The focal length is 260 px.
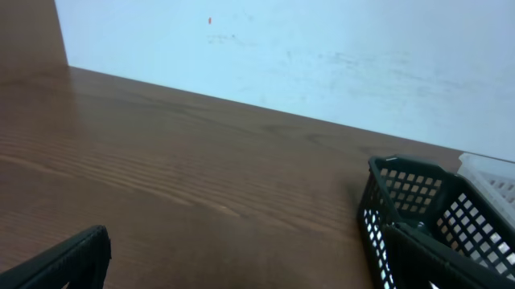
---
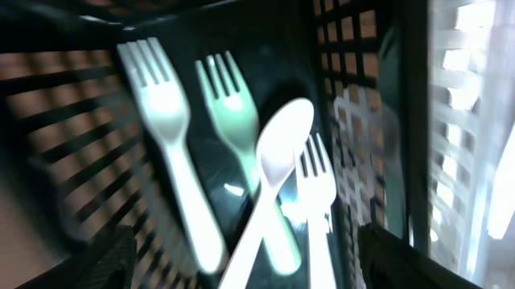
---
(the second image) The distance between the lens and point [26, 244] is 19.2 centimeters.
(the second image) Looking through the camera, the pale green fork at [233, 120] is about 15.3 centimeters away.
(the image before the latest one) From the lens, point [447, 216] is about 33.4 centimeters away.
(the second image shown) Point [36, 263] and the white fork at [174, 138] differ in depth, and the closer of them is the white fork at [174, 138].
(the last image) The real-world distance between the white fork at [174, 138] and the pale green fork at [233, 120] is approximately 3.6 centimeters.
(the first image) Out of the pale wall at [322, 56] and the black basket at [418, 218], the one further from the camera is the pale wall.
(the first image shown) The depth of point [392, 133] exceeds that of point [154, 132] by 14.6 centimeters.
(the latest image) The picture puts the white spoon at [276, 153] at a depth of 14.8 centimeters.
